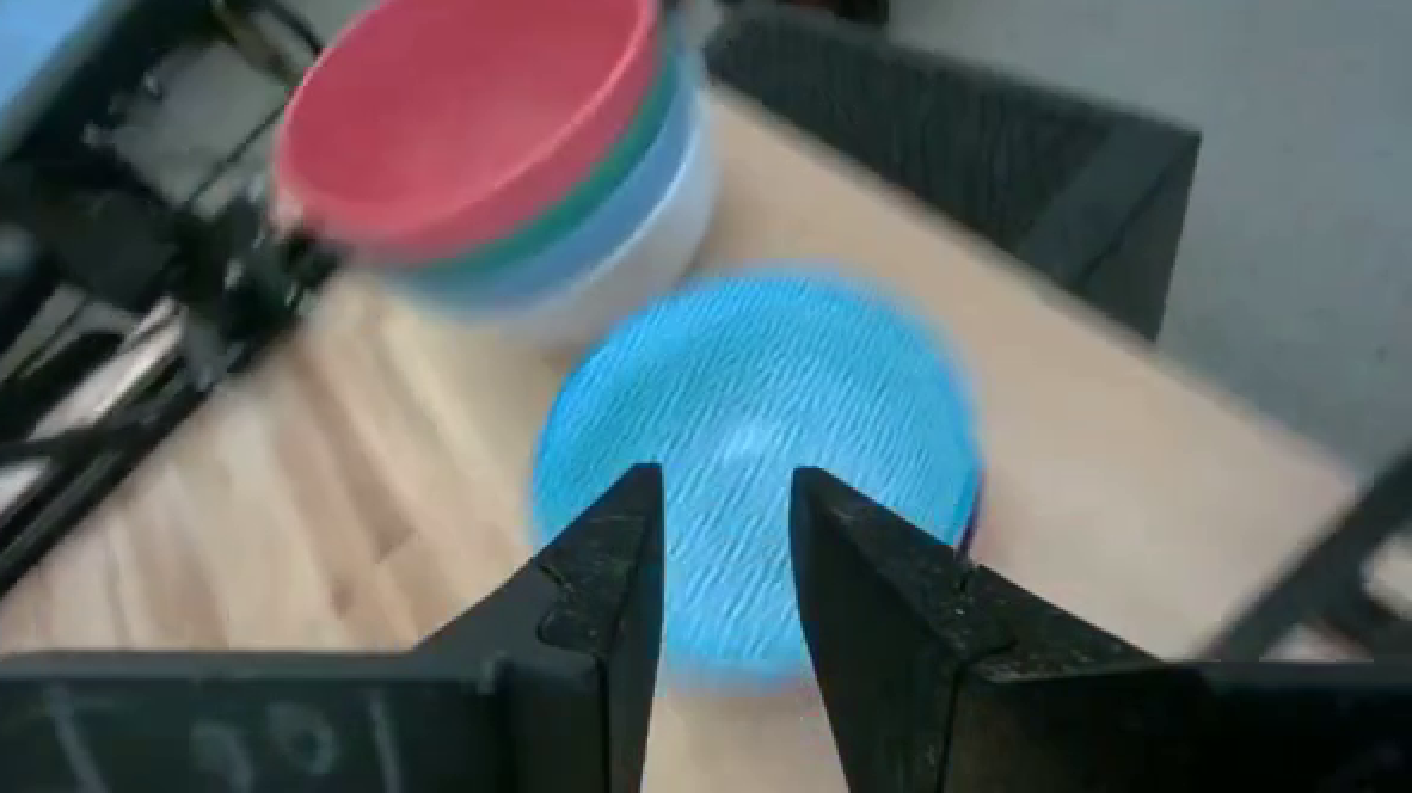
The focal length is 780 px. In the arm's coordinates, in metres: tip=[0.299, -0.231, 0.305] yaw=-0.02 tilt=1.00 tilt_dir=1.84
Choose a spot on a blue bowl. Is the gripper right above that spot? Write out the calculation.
Blue bowl: at (756, 450)
Going straight down, the gripper lands at: (908, 695)
Offset right in the picture ~ -0.023 m
Offset up in the picture ~ 0.057 m
Picture right, in the arm's axes = (cos(yaw), sin(yaw)) = (cos(-0.02), sin(-0.02)) = (1.000, -0.020)
Picture up, in the arm's axes = (-sin(yaw), cos(yaw)) = (0.020, 1.000)
Move = offset right * picture right + offset up * picture up = -0.023 * (1.000, -0.020) + 0.057 * (0.020, 1.000) = (-0.022, 0.057) m
Goal = tip + move = (0.299, -0.231) + (-0.022, 0.057) = (0.277, -0.174) m
Length of the move = sqrt((-0.022)**2 + 0.057**2) = 0.061 m
Lined up (within 0.02 m)? 0.061 >= 0.02, so no
